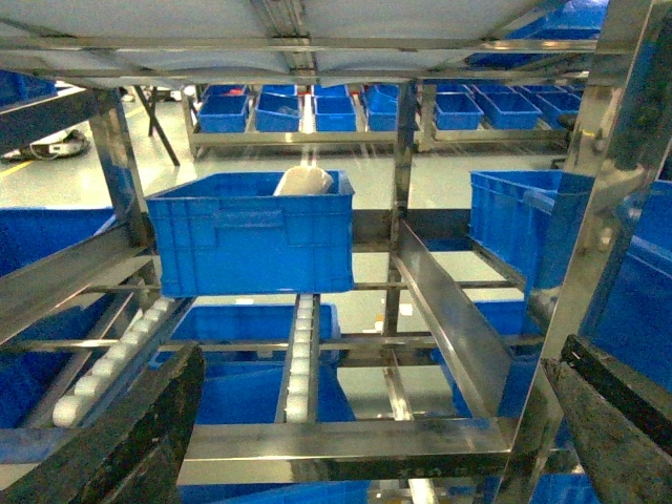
I want to know how far the blue crate at (x=250, y=232) is from the camera. Answer in centimetres. -> 64.9 cm
What distance separates the spot at (x=342, y=289) from the camera in centimetres? -> 69.3 cm
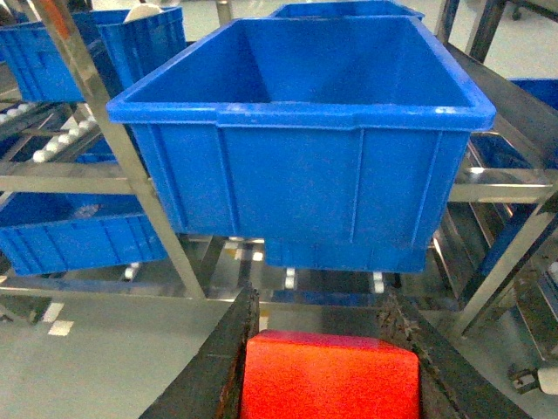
I want to know how far the spot at (x=448, y=71) is from the camera. Answer in centimetres. -> 37.5 cm
What distance separates the spot at (x=383, y=211) from the camera in centimetres? -> 37.1 cm
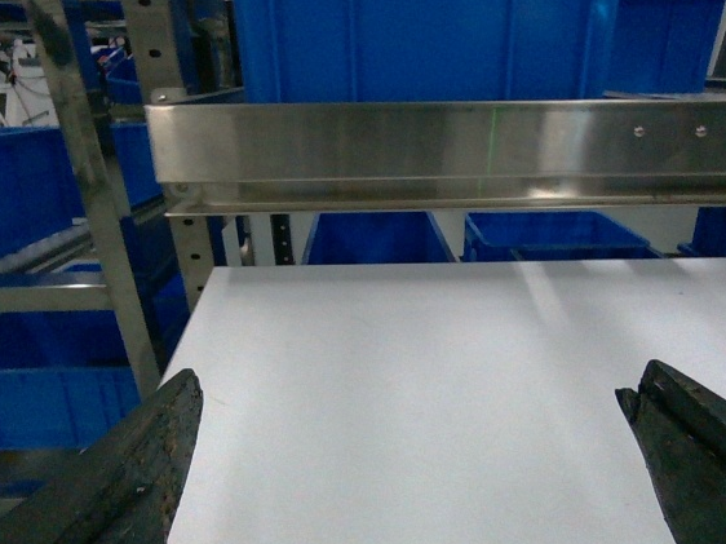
I want to know how far the spot at (x=156, y=483) is from the camera. Answer in centimetres. -> 8.3 cm
What distance separates the spot at (x=623, y=286) from the camera in centimetres? -> 53.4 cm
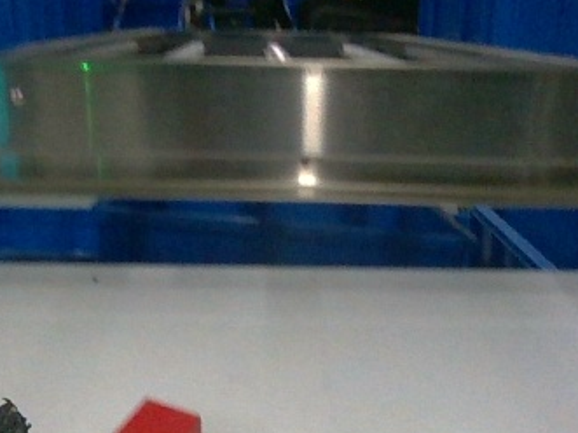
I want to know how far the spot at (x=2, y=357) is from the camera. Answer in centimetres. -> 46.5 cm
What distance separates the spot at (x=329, y=355) from the camera in centimetres? -> 48.5 cm
